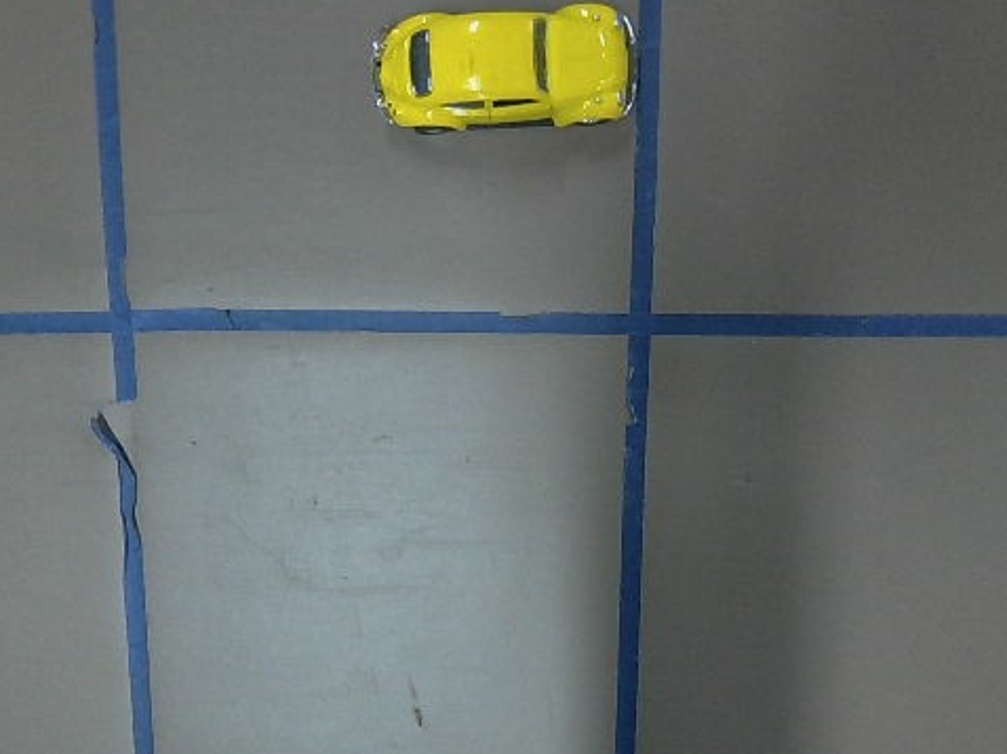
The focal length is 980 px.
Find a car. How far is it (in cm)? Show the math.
Location: (506, 68)
Edge pixels: (372, 76), (635, 61)
Size in pixels = √((635 − 372)² + (76 − 61)²) = 263 px
Actual size ≈ 11.3 cm
Depth = focal length × actual size ÷ size in pixels = 980 × 11.3 ÷ 263 = 42.1 cm
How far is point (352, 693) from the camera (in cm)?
48.6
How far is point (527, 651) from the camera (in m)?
0.48
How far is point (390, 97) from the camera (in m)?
0.42
